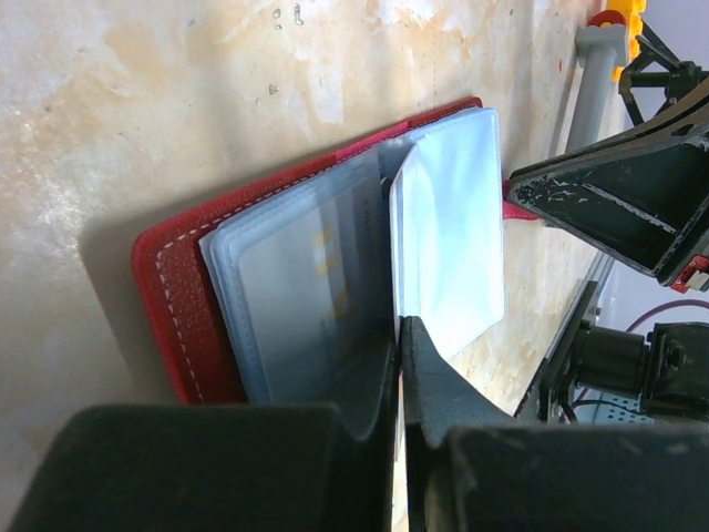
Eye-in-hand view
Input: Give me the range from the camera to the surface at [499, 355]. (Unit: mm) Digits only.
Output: 286
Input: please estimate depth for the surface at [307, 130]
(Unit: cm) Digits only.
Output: 12
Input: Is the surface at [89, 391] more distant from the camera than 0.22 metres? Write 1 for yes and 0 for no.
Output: 0
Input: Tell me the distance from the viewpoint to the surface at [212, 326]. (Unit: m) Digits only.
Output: 0.10
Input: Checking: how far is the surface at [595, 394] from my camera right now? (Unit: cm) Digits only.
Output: 45
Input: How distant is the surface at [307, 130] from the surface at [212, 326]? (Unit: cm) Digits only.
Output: 5
